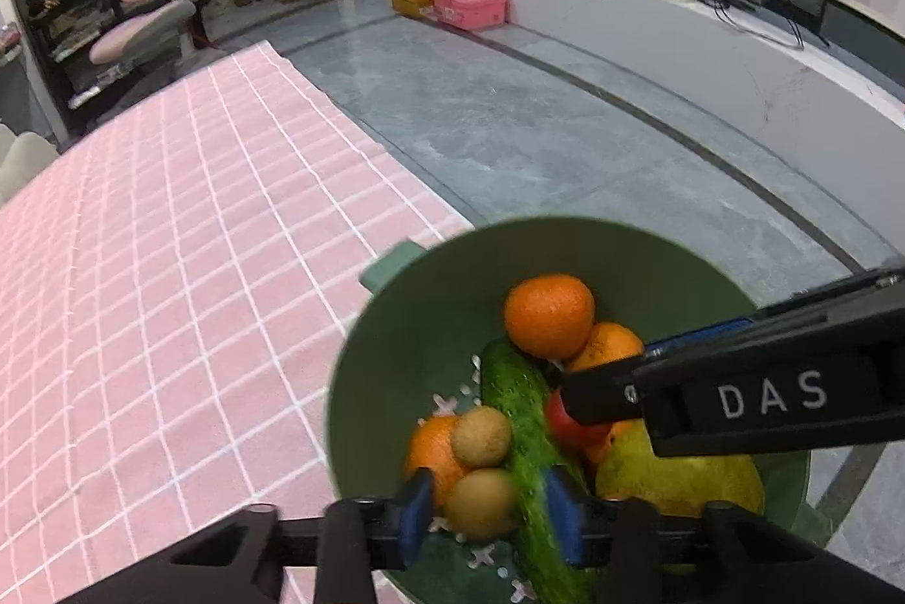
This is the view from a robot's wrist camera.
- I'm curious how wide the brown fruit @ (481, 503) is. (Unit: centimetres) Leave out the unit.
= 2.8
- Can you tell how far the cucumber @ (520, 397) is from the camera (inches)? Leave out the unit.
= 8.6
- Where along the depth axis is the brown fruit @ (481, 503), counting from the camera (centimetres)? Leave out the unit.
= 18.3
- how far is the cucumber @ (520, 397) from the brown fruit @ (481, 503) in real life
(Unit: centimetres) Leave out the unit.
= 5.5
